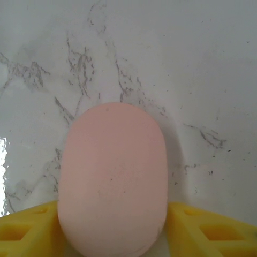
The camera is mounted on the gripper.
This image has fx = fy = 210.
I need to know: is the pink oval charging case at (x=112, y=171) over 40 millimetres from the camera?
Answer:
yes
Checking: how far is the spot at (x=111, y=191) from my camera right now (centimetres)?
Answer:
8 centimetres
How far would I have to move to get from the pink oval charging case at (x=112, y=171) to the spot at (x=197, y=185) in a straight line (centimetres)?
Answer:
5 centimetres
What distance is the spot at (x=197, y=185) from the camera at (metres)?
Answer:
0.10 metres
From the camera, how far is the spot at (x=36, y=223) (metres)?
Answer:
0.07 metres
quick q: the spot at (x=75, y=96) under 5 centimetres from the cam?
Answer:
no
